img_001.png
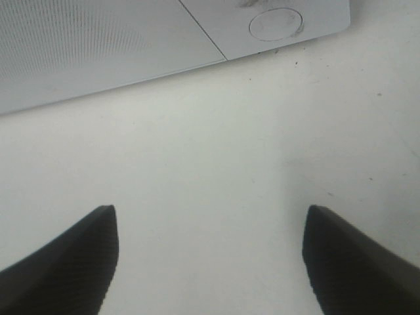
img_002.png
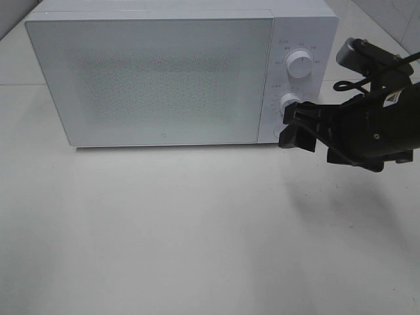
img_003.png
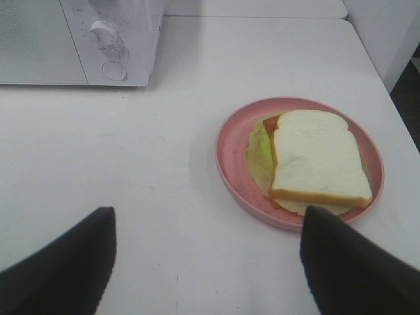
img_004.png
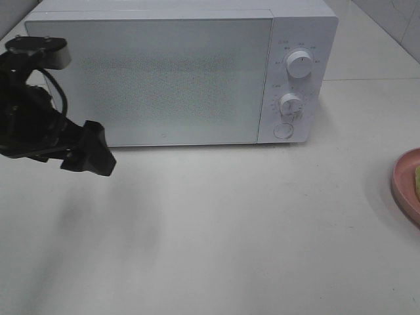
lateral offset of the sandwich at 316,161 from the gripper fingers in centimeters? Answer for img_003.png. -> 12.9 cm right
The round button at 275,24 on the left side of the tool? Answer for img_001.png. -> Nope
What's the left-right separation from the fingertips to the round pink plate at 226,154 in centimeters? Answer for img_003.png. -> 2.8 cm right
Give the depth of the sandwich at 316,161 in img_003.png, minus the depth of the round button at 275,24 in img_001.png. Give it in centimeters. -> 15.5 cm
